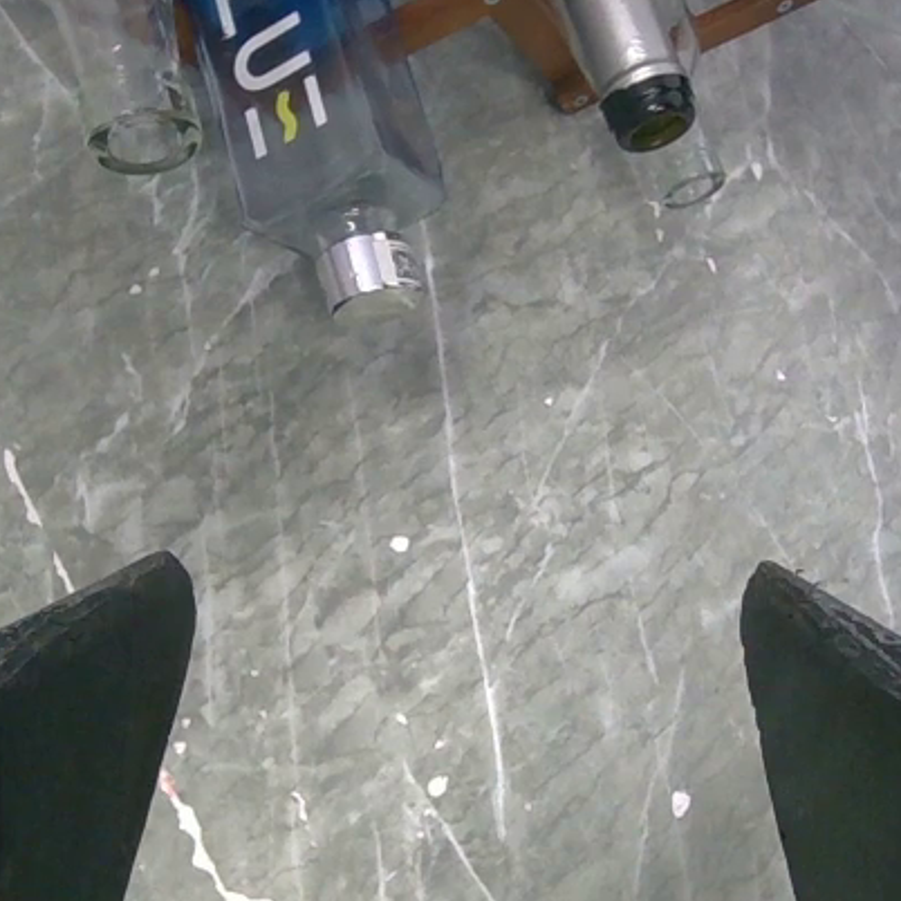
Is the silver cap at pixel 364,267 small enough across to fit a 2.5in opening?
yes
